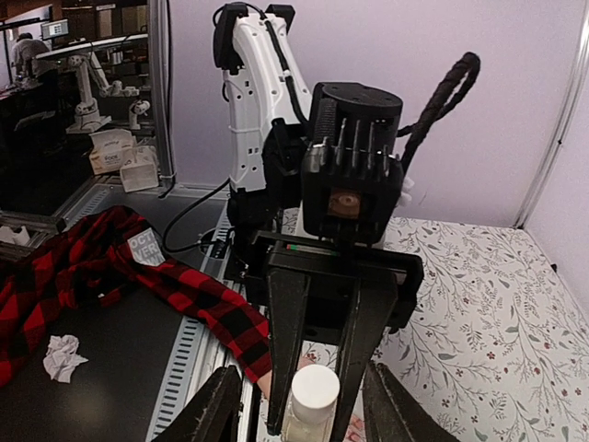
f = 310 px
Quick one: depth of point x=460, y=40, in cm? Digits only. 54.7
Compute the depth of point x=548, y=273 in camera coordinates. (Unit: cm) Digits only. 60.6
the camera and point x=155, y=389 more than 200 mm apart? yes
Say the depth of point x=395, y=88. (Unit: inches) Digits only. 24.8
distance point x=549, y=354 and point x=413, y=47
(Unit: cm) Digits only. 67.9
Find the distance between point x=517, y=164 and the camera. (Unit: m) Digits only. 0.709
